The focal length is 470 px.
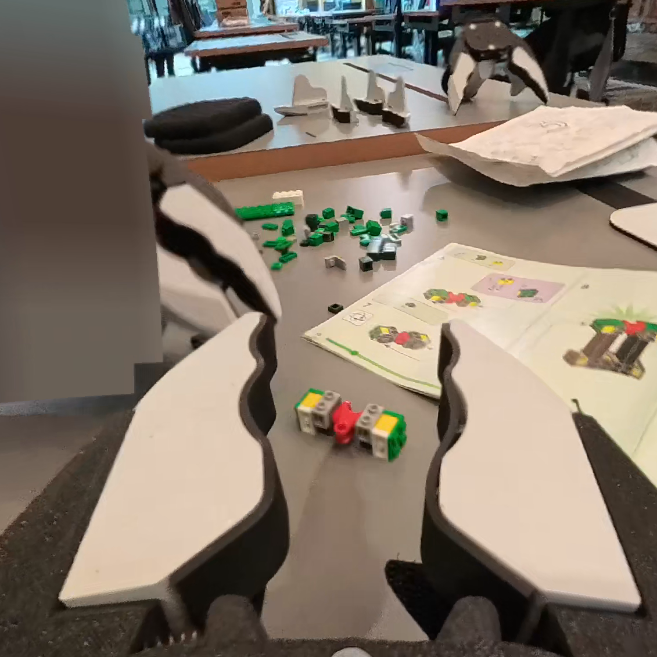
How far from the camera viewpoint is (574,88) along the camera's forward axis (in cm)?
339.7

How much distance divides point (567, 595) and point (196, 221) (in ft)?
0.731

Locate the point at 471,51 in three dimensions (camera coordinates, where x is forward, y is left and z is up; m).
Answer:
(0.705, -0.216, 0.408)

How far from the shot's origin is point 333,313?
0.328m

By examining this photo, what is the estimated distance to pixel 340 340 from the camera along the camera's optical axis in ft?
0.971

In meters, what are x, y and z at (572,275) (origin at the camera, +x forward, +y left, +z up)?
(0.324, -0.174, 0.038)

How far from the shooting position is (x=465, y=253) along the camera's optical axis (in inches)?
15.05

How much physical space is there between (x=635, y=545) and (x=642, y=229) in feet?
1.322

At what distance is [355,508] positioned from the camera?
7.62 inches

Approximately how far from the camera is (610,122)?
48.4 cm

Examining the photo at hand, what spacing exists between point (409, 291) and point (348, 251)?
9.2 centimetres

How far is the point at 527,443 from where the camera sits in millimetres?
81

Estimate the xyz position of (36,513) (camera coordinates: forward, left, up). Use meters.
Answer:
(0.072, 0.044, -0.028)

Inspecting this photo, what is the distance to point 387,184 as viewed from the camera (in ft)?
1.805

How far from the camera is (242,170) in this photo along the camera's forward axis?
0.625 m
